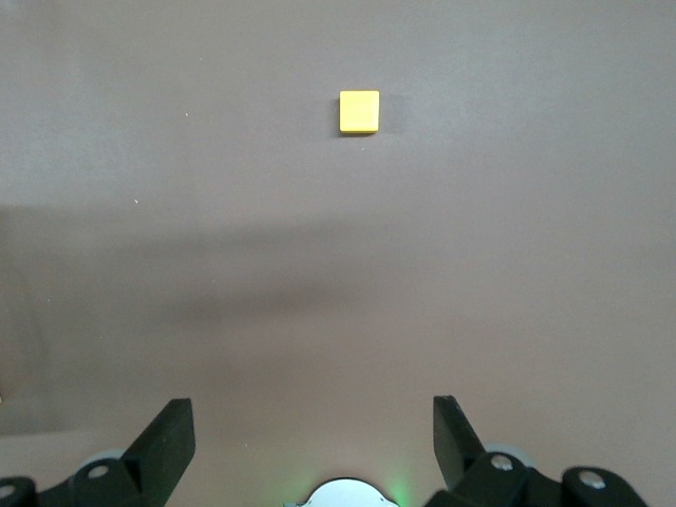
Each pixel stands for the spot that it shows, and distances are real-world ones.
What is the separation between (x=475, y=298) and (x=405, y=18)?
16.03 inches

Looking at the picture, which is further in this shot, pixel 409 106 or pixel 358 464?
pixel 358 464

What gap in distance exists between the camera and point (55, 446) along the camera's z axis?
2.364 feet

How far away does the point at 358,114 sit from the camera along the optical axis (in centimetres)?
53.2

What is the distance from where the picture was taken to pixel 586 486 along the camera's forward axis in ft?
0.305

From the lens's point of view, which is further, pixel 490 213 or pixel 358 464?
pixel 358 464

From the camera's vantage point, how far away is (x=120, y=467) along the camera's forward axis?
10.7 centimetres

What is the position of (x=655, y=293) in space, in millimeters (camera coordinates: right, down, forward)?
(471, 57, 606)

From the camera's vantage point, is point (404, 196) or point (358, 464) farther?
point (358, 464)

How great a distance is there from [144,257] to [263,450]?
1.255ft

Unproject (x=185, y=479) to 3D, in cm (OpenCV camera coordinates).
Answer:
(-27.7, 40.0, 72.3)

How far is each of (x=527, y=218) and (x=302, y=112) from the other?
14.02 inches

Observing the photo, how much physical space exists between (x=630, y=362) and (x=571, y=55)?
46.8cm

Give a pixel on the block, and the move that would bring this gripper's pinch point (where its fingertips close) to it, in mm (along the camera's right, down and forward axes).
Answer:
(359, 111), offset (35, -247, 367)

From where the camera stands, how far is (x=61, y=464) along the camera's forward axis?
72.9 centimetres

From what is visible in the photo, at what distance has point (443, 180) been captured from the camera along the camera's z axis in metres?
0.583

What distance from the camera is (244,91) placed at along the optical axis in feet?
1.863

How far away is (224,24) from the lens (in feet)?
1.802
